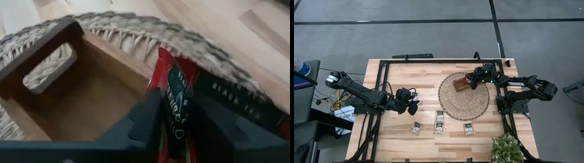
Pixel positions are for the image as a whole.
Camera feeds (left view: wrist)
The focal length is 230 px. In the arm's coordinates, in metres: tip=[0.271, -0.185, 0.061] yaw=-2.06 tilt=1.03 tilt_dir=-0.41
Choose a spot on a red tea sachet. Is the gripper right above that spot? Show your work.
Red tea sachet: pixel (174, 111)
Going straight down, the gripper lands at: (179, 142)
Offset right in the picture: about 0.000 m
Offset up in the picture: about -0.017 m (as if seen from straight overhead; perspective puts the point's pixel above the landing spot)
Picture right, in the arm's axes = (cos(yaw), sin(yaw)) = (cos(-2.06), sin(-2.06)) = (-0.470, -0.883)
Picture up, in the arm's axes = (-sin(yaw), cos(yaw)) = (0.883, -0.470)
Move = offset right * picture right + offset up * picture up = 0.000 * (-0.470, -0.883) + (-0.017) * (0.883, -0.470) = (-0.015, 0.008) m
Target = tip + move = (0.271, -0.185) + (-0.015, 0.008) = (0.256, -0.177) m
Length of the move = sqrt((-0.015)^2 + 0.008^2) = 0.017 m
Lined up (within 0.02 m)? 0.017 < 0.02, so yes
